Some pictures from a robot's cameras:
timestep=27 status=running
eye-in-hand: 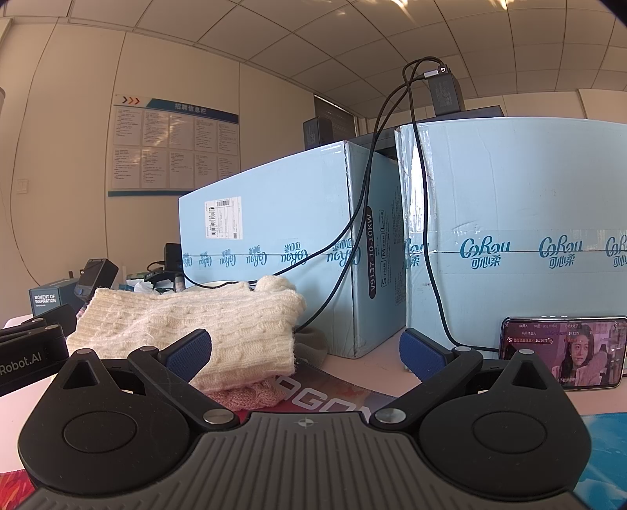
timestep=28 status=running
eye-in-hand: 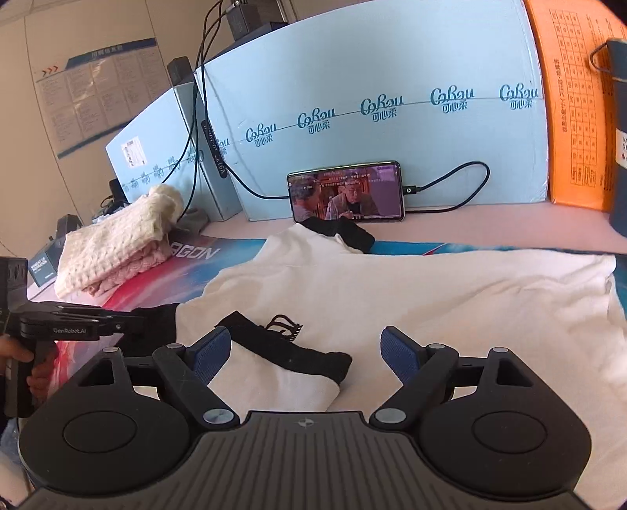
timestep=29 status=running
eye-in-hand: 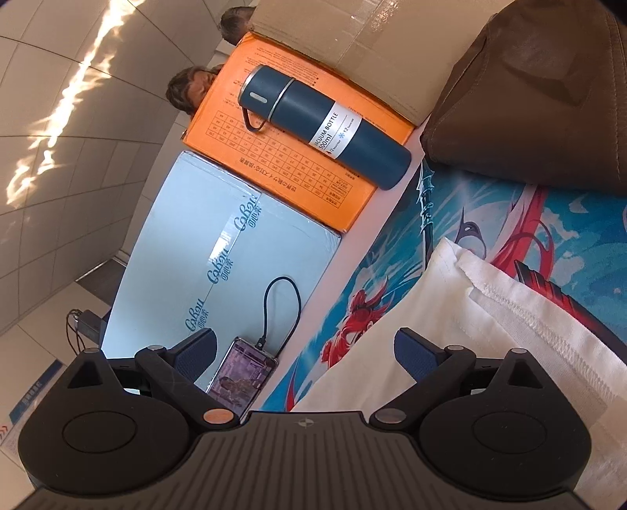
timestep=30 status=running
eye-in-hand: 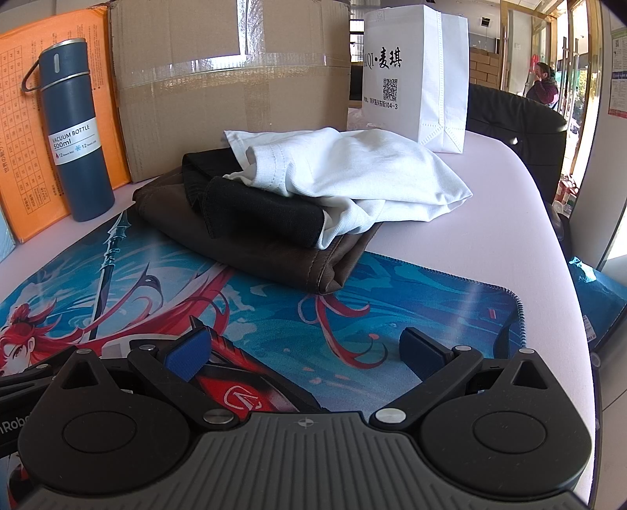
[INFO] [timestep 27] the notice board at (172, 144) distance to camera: 1.974 m
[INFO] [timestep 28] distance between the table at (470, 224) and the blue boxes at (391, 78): 0.193 m
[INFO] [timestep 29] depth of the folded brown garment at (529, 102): 0.113 m
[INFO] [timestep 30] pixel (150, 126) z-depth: 0.336 m
